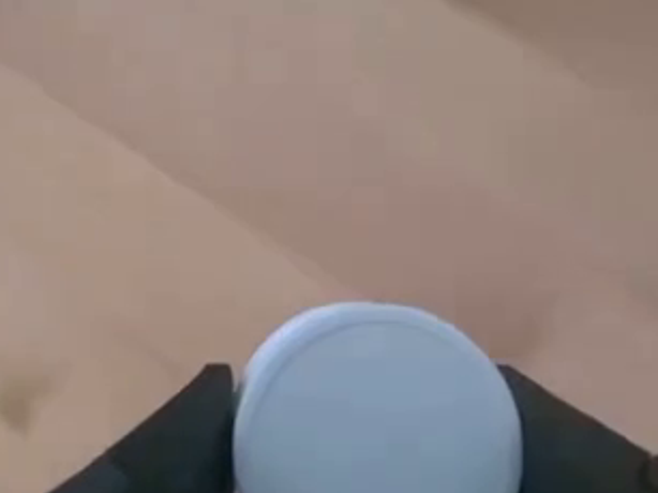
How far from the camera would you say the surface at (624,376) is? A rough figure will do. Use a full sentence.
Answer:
The z-distance from the camera to the surface at (624,376) is 190 millimeters.
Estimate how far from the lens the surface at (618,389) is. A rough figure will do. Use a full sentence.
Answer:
The depth of the surface at (618,389) is 190 millimeters.
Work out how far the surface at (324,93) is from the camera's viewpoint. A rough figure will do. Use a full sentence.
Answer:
The camera sees the surface at (324,93) at a depth of 225 millimeters.
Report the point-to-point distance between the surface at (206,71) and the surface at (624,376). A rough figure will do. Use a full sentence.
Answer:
Between the surface at (206,71) and the surface at (624,376), the distance is 158 millimeters.
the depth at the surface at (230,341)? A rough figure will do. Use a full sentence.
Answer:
The estimated depth of the surface at (230,341) from the camera is 210 millimeters.
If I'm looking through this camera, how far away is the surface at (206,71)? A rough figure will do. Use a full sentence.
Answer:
The camera sees the surface at (206,71) at a depth of 235 millimeters.
